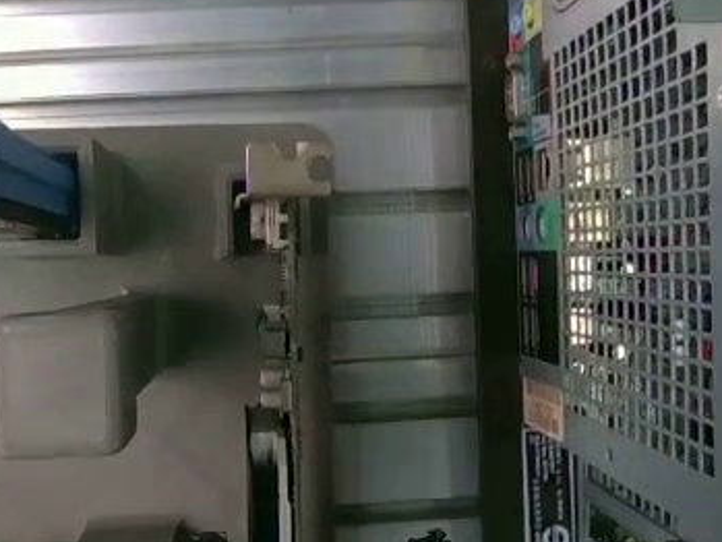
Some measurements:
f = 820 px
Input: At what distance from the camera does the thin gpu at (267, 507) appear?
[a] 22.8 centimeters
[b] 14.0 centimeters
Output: a
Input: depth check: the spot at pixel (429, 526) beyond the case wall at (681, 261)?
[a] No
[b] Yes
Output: b
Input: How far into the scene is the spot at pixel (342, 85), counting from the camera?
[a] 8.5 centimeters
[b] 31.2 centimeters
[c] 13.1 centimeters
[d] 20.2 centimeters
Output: b
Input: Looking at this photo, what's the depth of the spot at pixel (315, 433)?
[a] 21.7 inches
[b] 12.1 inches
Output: b
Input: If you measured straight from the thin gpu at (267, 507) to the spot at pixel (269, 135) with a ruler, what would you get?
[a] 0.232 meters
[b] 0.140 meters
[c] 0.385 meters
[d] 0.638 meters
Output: b
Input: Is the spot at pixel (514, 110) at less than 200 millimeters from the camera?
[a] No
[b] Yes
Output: a
